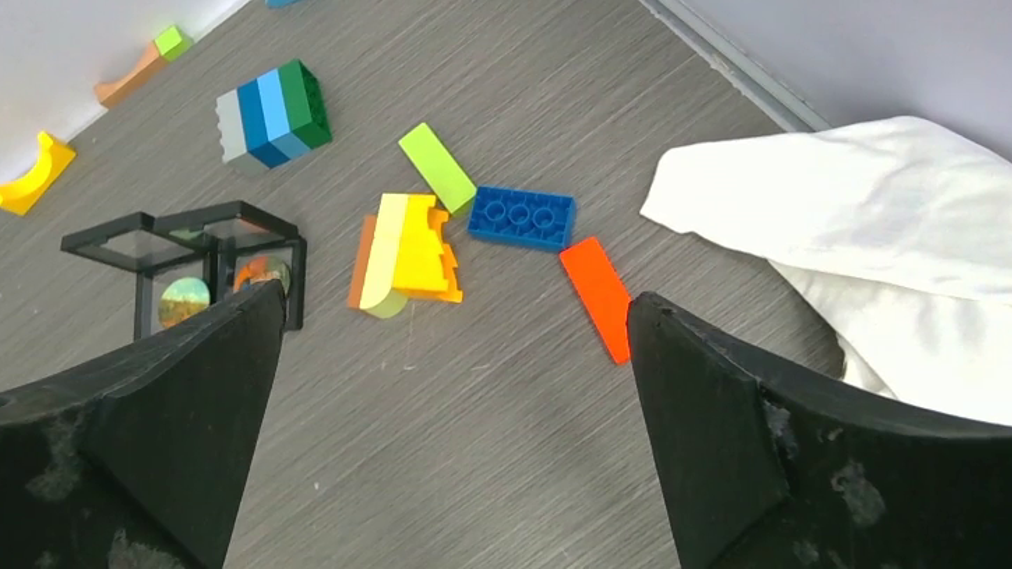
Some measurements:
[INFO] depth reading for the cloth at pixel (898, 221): 12 inches
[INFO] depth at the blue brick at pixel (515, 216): 15 inches
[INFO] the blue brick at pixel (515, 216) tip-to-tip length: 3 inches
